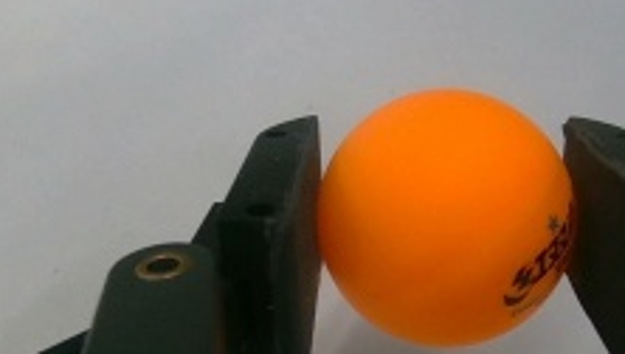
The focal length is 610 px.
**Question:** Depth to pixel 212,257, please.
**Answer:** 8.1 centimeters.

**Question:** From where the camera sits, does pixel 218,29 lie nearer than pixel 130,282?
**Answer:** No.

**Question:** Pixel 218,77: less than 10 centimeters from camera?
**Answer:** No.

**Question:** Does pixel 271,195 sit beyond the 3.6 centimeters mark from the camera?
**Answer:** Yes.

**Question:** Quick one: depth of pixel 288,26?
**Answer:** 19.2 centimeters.

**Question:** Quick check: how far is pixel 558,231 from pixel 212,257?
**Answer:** 4.7 centimeters.

